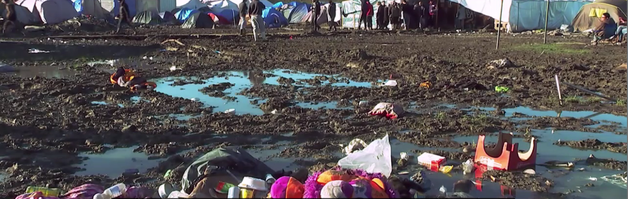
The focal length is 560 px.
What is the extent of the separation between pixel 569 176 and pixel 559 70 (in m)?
6.59

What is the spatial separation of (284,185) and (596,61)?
1113 centimetres

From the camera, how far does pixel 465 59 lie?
42.0 feet

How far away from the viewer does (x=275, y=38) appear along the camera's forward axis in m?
20.6

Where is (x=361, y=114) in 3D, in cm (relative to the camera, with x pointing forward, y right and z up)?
(686, 57, -18)

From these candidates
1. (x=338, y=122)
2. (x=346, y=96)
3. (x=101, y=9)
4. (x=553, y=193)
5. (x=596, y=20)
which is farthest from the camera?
(x=101, y=9)

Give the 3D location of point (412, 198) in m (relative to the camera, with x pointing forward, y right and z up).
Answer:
(3.51, 0.61, -0.62)

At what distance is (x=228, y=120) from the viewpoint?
21.2ft

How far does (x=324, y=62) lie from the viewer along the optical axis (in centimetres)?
1253

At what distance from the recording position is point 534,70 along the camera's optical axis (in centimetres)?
1052

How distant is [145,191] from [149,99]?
15.1 ft

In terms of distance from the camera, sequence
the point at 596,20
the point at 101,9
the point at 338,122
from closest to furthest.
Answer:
the point at 338,122 → the point at 596,20 → the point at 101,9

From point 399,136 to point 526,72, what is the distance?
211 inches

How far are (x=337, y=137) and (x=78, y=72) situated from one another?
731 cm

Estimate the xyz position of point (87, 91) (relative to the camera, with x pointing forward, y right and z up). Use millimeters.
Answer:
(8508, -3413, 118)

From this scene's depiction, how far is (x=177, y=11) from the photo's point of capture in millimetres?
36344

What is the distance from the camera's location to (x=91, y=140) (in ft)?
18.4

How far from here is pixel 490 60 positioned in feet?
40.5

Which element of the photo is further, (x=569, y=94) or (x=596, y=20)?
(x=596, y=20)

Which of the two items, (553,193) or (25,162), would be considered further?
(25,162)

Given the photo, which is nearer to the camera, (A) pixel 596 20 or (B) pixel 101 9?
(A) pixel 596 20

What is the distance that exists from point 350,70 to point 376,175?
767 cm

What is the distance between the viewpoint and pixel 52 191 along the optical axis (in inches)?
150
